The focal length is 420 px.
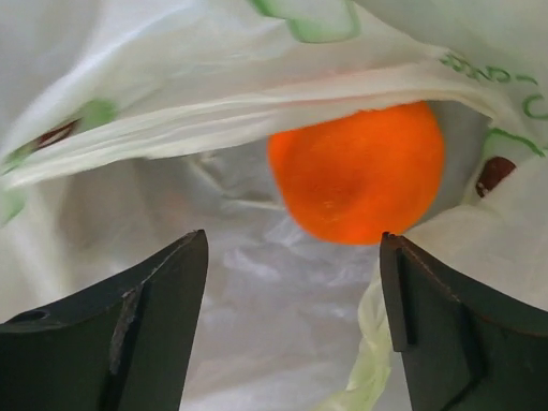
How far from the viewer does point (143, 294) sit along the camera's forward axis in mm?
97

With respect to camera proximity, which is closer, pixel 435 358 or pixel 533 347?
pixel 533 347

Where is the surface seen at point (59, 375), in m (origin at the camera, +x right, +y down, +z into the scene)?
(-0.032, 0.025, 0.065)

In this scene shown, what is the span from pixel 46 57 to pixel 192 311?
5.72 inches

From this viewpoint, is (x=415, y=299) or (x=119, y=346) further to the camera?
(x=415, y=299)

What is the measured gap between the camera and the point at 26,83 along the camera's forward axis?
20.3cm

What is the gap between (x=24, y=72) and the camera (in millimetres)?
202

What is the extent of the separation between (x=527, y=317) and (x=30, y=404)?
3.23 inches

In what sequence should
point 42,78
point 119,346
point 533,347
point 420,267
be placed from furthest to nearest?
point 42,78 > point 420,267 > point 119,346 > point 533,347

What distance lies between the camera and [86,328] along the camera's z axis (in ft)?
0.241

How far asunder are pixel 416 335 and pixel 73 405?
3.33 inches

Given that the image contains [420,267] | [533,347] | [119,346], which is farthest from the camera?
[420,267]

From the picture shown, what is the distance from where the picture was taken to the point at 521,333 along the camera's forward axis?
6.0 cm

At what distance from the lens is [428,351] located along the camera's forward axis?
10.3 cm

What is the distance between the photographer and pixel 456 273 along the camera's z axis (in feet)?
0.338

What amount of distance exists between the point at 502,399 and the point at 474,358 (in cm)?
1.1

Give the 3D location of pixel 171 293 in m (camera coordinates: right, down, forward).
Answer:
(-0.028, 0.024, 0.116)

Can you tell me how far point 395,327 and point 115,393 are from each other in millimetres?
88

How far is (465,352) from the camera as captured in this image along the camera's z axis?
7.9 cm

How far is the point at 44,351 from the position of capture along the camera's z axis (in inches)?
2.42

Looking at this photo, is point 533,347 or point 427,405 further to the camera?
point 427,405

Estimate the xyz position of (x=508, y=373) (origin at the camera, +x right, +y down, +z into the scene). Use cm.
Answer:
(3.6, 2.6, 6.3)
